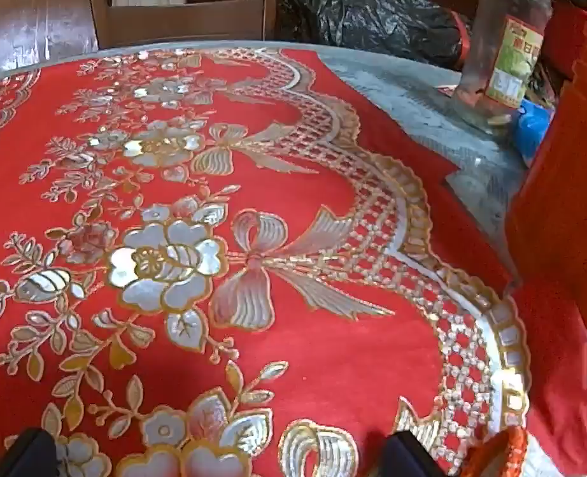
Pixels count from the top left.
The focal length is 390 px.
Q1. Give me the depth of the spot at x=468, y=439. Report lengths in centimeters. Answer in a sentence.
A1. The distance from the camera to the spot at x=468, y=439 is 11.6 cm.

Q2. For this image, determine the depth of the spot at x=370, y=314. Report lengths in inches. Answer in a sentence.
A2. The camera is separated from the spot at x=370, y=314 by 5.9 in.

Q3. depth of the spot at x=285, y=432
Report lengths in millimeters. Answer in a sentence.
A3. Along the camera's viewing axis, the spot at x=285, y=432 is 109 mm out.

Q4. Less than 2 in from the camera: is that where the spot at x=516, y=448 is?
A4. no

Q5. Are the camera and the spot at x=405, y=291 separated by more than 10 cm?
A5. yes

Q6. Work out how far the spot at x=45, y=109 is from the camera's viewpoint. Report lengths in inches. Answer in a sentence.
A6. The spot at x=45, y=109 appears at a camera distance of 10.7 in.

